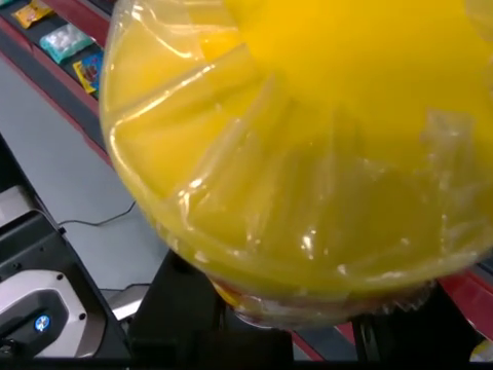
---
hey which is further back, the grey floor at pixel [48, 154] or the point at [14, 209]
The grey floor at pixel [48, 154]

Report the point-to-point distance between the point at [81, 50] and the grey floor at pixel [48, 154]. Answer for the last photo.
64 cm

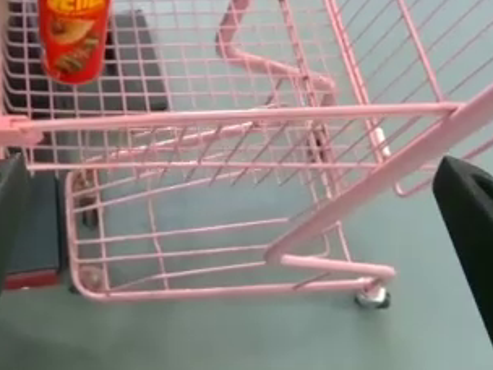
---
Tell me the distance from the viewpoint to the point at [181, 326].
105 cm

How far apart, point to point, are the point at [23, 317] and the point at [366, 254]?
73 cm

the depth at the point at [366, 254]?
118 cm

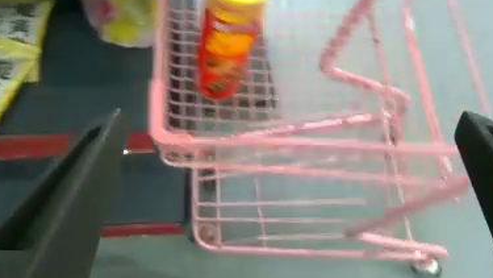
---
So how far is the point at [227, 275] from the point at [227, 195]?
20 cm

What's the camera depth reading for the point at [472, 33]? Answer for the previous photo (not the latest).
154 cm

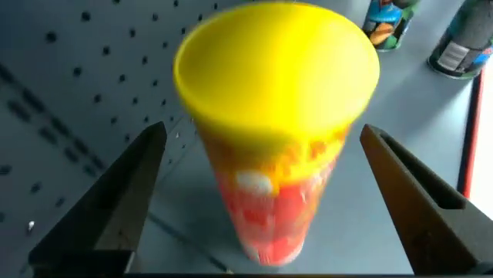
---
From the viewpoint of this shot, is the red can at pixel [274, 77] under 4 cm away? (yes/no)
No

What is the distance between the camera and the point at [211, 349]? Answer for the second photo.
104 cm

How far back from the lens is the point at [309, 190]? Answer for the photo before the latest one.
117 cm

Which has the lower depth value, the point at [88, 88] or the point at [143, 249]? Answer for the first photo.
The point at [88, 88]

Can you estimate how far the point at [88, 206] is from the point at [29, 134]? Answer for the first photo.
49 cm

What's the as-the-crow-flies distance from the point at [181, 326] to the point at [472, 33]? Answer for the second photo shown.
114 cm

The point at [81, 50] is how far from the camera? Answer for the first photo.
100 cm

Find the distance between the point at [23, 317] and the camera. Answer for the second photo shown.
101 cm

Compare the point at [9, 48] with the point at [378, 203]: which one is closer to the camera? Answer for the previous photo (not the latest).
The point at [9, 48]

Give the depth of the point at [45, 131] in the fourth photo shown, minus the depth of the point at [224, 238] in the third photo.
-92 cm

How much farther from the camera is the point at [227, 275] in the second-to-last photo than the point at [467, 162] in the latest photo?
81 cm

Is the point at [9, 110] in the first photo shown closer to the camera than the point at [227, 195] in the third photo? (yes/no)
No

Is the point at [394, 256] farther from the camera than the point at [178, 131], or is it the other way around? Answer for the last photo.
The point at [178, 131]

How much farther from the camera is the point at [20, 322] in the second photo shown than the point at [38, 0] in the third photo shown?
22 cm

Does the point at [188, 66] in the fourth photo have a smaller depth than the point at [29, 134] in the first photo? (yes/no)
Yes

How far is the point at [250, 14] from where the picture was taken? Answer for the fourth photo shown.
10 cm

